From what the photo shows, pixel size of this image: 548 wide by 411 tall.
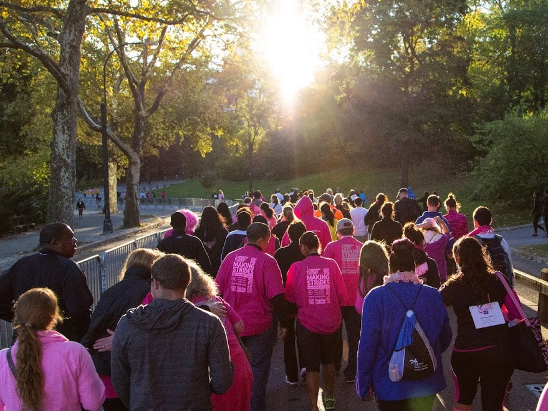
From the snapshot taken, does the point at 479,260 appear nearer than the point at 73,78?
Yes

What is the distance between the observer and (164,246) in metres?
7.44

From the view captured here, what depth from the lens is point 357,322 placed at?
275 inches

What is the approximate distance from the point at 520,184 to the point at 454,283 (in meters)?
24.3

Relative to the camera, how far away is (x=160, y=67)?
136 feet

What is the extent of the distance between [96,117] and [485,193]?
91.3 ft

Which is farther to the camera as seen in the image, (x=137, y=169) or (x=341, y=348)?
(x=137, y=169)

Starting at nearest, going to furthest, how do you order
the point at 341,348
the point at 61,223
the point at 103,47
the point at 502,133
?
1. the point at 61,223
2. the point at 341,348
3. the point at 502,133
4. the point at 103,47

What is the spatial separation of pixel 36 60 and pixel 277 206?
2173cm

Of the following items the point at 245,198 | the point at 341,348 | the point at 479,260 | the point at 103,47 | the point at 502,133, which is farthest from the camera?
the point at 103,47

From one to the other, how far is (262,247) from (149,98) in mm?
40398

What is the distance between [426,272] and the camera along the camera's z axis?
22.2 ft

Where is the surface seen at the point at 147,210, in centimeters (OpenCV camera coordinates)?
(-1139, 50, 6246)

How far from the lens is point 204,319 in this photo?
3.59 metres

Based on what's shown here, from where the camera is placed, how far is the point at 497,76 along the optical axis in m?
42.6

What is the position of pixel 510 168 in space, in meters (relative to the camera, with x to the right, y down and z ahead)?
(10.00, -1.57, 27.09)

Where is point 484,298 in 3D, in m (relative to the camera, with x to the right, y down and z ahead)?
(1.47, 0.65, 4.47)

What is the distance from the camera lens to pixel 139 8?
26185mm

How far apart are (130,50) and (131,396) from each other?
3714cm

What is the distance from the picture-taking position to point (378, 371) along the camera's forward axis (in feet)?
13.8

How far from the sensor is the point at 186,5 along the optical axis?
23.5 metres

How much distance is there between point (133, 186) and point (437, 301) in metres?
36.6

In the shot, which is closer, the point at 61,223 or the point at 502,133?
the point at 61,223
